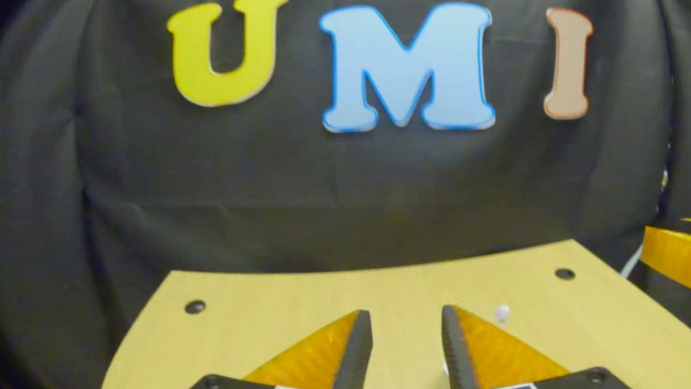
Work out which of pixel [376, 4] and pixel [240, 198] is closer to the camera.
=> Pixel [376, 4]
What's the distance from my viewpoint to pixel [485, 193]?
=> Approx. 67.5cm
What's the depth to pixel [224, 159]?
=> Approx. 67.4cm
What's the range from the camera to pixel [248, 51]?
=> Approx. 59.7cm
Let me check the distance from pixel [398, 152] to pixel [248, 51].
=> Approx. 44.8cm
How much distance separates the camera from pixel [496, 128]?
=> Approx. 62.4cm
